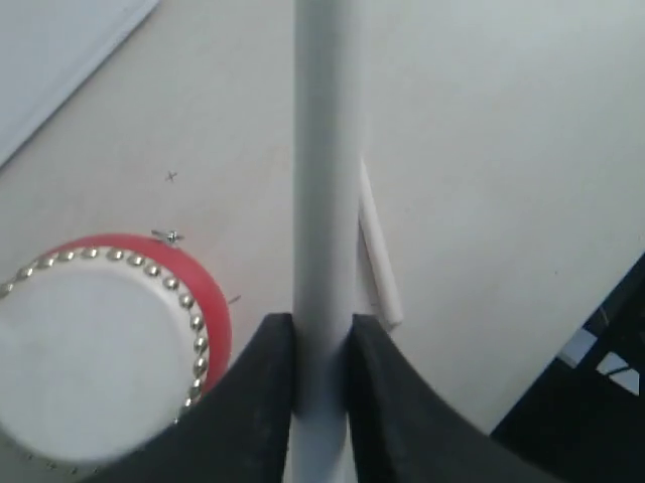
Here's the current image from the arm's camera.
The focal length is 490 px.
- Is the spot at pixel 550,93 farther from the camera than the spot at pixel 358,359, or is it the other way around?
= spot at pixel 550,93
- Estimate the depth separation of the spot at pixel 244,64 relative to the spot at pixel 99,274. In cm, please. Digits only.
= 11.6
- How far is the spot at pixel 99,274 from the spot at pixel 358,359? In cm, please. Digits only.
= 20.8
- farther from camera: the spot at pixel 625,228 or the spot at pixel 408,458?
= spot at pixel 625,228
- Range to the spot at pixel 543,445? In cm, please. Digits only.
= 48.5
